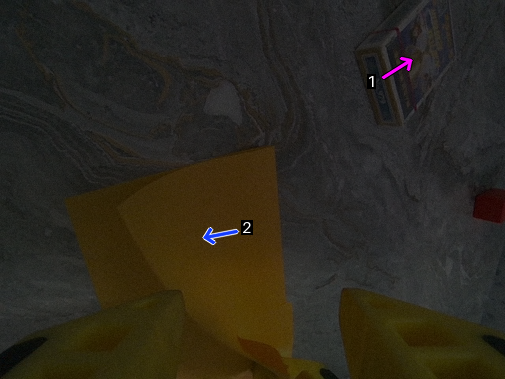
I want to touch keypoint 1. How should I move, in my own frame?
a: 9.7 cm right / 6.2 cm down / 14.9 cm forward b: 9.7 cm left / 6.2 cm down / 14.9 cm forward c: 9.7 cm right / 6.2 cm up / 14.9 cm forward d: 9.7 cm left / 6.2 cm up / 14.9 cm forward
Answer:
c
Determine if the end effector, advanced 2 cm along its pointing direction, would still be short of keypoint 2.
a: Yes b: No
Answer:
a
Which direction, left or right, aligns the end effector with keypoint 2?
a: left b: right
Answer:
a
